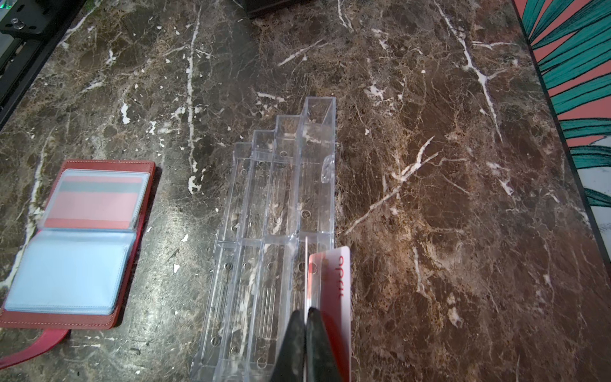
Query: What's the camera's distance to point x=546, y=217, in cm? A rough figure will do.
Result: 24 centimetres
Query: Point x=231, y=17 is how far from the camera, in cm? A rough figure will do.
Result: 34 centimetres
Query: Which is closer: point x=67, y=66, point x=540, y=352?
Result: Point x=540, y=352
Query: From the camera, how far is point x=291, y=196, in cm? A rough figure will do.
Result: 24 centimetres
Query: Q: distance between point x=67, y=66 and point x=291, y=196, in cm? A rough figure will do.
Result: 36 centimetres
